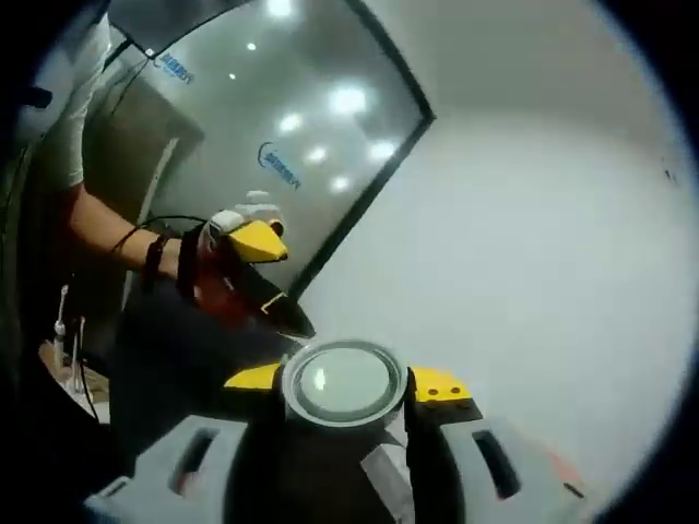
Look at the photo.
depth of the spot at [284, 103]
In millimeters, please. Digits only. 747
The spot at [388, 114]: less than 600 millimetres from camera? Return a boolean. False
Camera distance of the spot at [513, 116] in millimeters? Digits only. 887
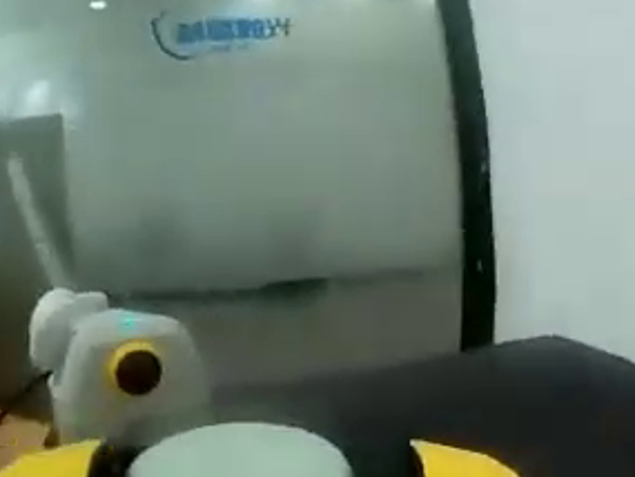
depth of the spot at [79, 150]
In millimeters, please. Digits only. 731
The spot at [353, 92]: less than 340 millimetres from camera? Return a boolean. False
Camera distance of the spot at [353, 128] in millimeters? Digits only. 804
